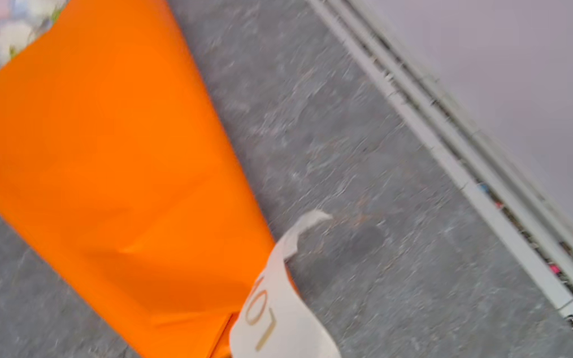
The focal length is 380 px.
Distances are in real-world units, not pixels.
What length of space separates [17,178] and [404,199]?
36.4 centimetres

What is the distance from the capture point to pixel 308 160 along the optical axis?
40.6cm

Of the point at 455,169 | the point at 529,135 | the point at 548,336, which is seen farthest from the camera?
the point at 455,169

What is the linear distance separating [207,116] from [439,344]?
0.986 ft

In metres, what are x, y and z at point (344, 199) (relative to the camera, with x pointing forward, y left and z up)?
(0.377, -0.060, -0.020)

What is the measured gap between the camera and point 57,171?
15.12 inches

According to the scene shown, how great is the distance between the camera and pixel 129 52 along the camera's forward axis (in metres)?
0.443

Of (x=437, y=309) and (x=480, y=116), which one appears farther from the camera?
(x=480, y=116)

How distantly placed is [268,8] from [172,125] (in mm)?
216

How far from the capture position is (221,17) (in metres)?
0.531

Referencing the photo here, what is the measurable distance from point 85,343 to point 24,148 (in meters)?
0.188

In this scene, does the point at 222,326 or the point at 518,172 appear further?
the point at 518,172

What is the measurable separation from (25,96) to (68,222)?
16.9 cm

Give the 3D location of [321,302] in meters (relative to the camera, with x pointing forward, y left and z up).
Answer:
(0.334, -0.033, -0.106)

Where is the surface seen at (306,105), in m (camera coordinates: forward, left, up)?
(0.440, -0.025, 0.074)

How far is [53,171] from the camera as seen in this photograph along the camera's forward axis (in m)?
0.384

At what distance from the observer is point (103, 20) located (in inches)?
18.30

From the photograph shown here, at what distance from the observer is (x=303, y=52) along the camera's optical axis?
47.7cm

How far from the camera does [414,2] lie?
16.30 inches

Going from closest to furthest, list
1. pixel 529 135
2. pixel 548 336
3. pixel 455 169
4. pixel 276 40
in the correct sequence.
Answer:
1. pixel 548 336
2. pixel 529 135
3. pixel 455 169
4. pixel 276 40

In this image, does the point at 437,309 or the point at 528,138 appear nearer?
the point at 437,309

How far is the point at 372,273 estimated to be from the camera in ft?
1.104

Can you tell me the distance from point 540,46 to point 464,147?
0.369 feet
